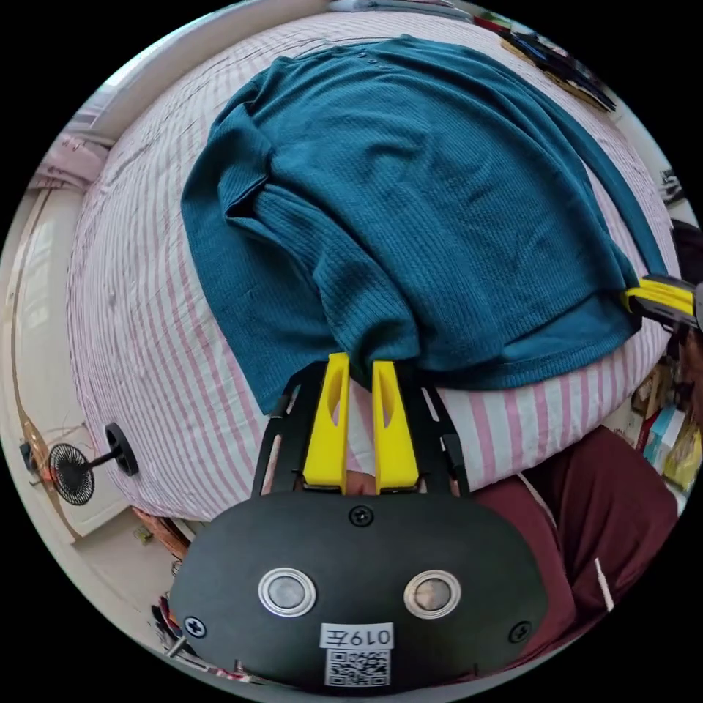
**Question:** Where along the depth axis is the surface at (480, 372), counting from the camera? Use a full sentence.
**Answer:** The camera is separated from the surface at (480, 372) by 21.5 cm.

**Question:** Which is farther from the spot the photo was taken from, the surface at (449, 384) or the surface at (193, 291)? Use a full sentence.
**Answer:** Of the pair the surface at (449, 384) and the surface at (193, 291), the one farther out is the surface at (193, 291).

**Question:** is the surface at (457, 417) behind the surface at (192, 462) depth-wise
**Answer:** No.

**Question:** What's the z-distance of the surface at (226, 400) from the camera? Use a full sentence.
**Answer:** From the viewpoint of this photo, the surface at (226, 400) is 29.3 cm away.

**Question:** Work out how far the surface at (512, 429) is from the camera's viewpoint. Use a full sentence.
**Answer:** The surface at (512, 429) appears at a camera distance of 22.6 cm.

**Question:** How far is the surface at (193, 291) from the surface at (512, 429)? Use a full sentence.
**Answer:** Taking depth into account, the surface at (193, 291) and the surface at (512, 429) are 53.5 cm apart.

